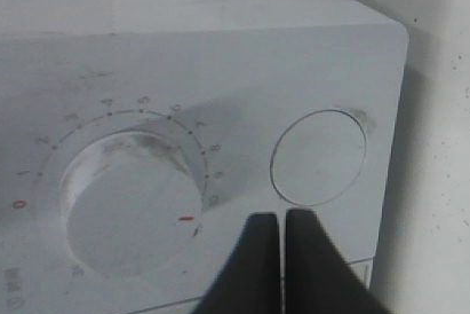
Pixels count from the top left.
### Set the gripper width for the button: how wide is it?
35mm

